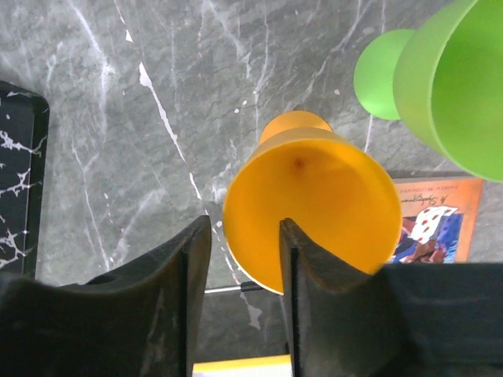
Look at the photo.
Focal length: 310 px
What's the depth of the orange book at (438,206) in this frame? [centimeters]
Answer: 29.8
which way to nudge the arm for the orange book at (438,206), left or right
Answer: right
